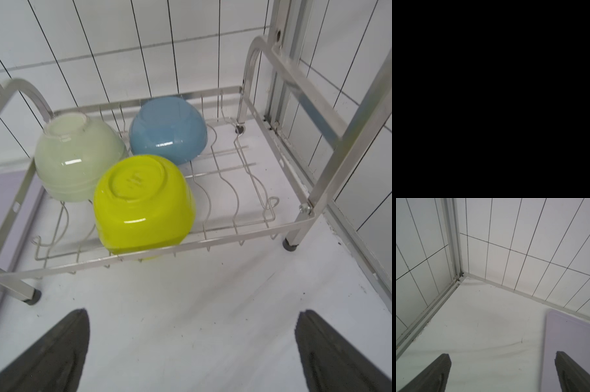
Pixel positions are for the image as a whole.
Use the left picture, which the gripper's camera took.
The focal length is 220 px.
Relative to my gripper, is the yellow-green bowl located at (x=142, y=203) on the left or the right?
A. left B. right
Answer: A.
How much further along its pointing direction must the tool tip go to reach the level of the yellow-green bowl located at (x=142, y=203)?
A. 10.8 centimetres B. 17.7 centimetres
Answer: A.
